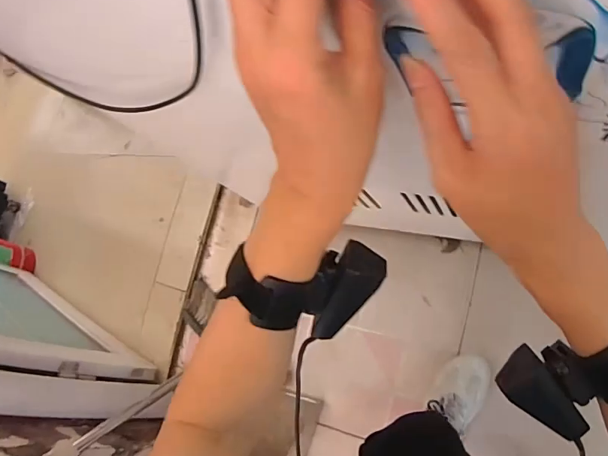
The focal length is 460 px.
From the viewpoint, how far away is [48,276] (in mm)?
1400

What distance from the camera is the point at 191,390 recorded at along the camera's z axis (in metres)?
0.300

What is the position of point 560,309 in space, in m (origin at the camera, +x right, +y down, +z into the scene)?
(0.131, 0.042, 0.208)

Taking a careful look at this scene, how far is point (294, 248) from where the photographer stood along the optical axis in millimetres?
260

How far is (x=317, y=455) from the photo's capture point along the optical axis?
81.5 centimetres

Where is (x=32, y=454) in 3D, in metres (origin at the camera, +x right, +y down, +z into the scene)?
(-0.441, 0.370, 0.591)

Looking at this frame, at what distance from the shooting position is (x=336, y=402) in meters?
0.815

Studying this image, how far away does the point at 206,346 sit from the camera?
30.3 cm

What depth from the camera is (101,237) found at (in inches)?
51.44

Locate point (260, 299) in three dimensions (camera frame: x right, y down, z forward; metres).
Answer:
(-0.026, 0.042, 0.269)

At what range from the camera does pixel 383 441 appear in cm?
38.2

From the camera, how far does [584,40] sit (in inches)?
8.71
